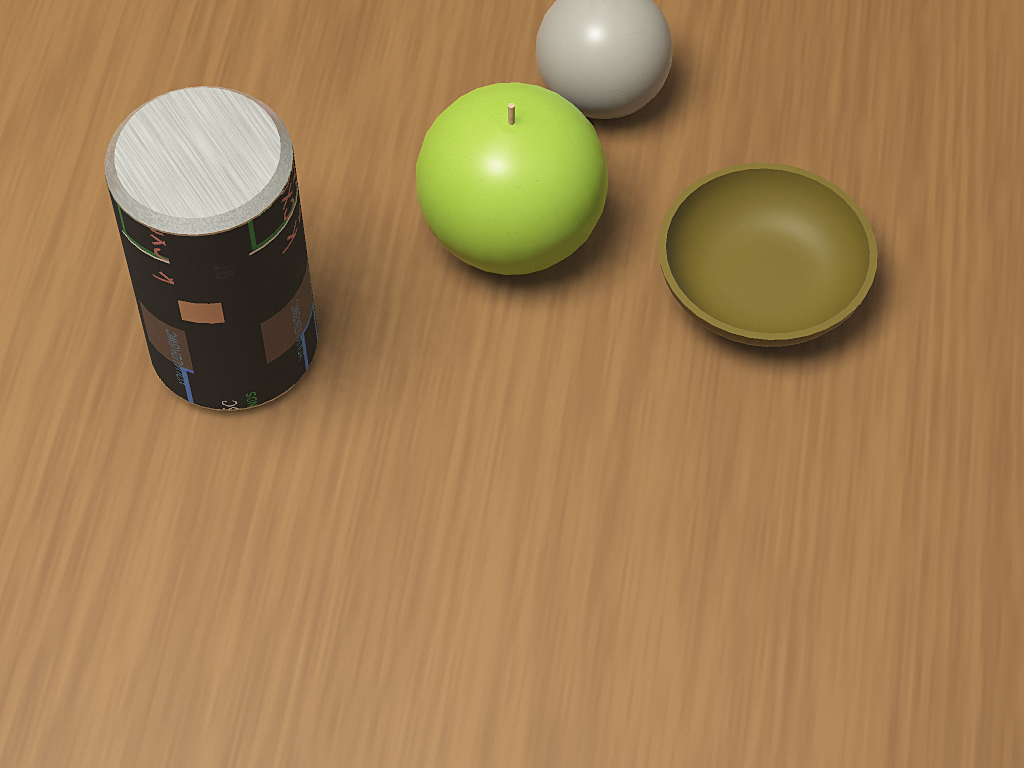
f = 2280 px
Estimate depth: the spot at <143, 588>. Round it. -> Around 33 inches.
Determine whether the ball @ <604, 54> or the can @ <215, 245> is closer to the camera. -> The can.
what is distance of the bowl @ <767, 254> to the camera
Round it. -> Around 36 inches.
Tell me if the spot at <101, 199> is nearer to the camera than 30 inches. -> No.
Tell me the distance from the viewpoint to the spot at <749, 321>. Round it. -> Around 35 inches.
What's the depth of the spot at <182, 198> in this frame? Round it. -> Around 31 inches.
